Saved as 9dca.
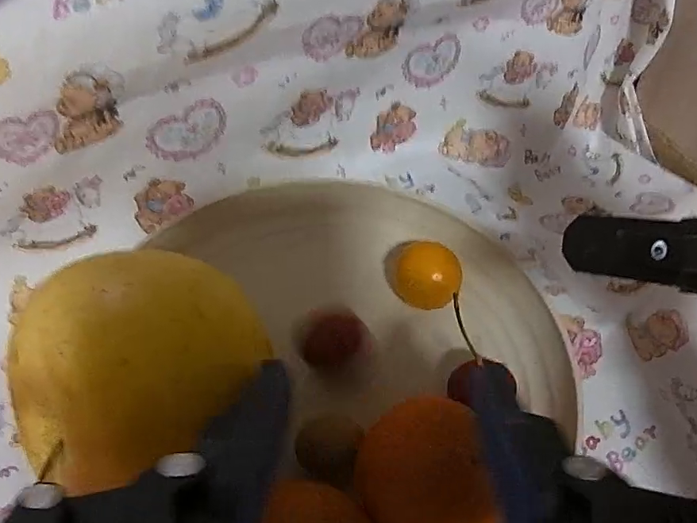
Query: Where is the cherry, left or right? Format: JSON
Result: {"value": "right"}
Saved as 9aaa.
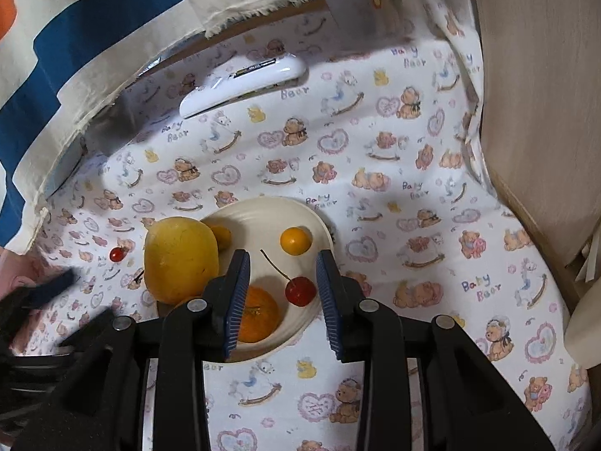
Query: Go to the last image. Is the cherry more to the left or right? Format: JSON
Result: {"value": "left"}
